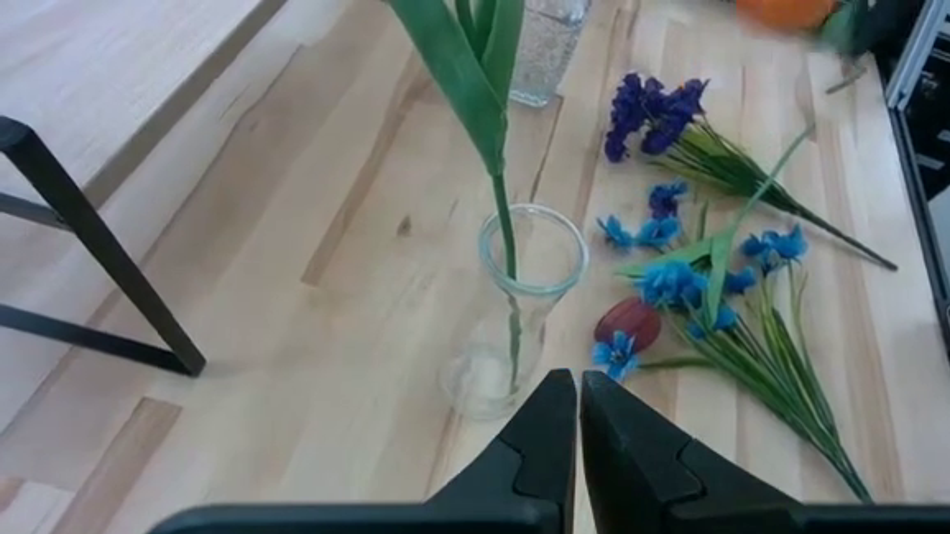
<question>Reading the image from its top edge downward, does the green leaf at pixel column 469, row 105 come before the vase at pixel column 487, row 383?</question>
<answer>yes</answer>
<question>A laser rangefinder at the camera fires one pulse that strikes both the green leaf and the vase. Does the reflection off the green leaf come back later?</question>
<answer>no</answer>
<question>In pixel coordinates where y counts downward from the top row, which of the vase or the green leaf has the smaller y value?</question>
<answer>the green leaf</answer>
